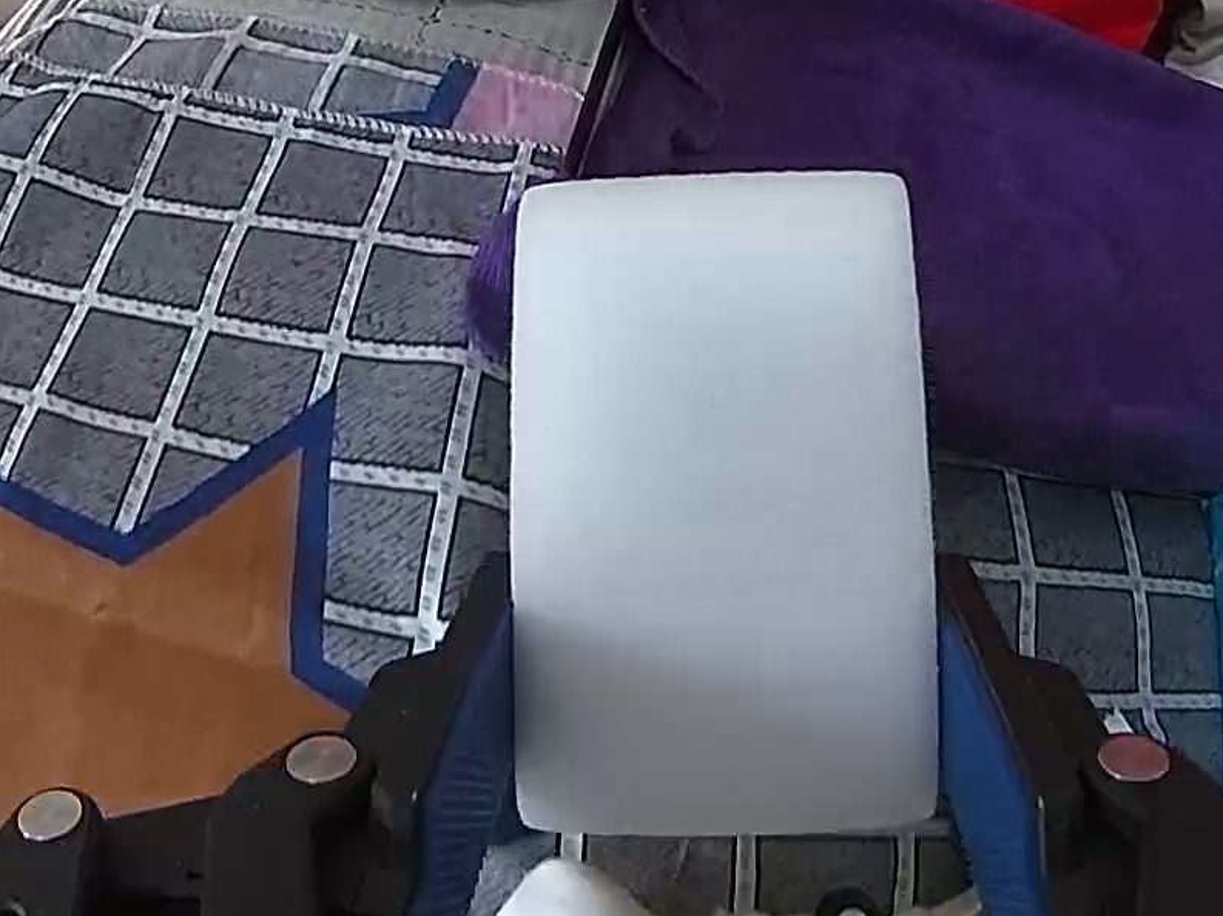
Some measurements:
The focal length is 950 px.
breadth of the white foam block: 5 cm
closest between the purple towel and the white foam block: the white foam block
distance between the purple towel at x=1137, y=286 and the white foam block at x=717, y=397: 30 cm
